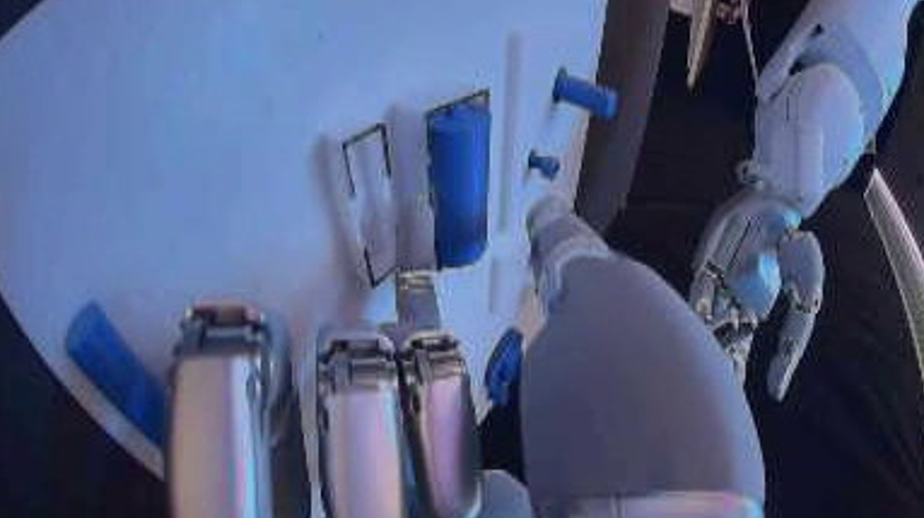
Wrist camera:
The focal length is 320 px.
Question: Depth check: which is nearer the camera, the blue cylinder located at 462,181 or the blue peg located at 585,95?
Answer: blue cylinder

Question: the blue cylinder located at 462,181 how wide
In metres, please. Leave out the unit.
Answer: 0.027

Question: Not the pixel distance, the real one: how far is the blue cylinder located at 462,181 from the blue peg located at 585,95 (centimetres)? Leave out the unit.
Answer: 12.3

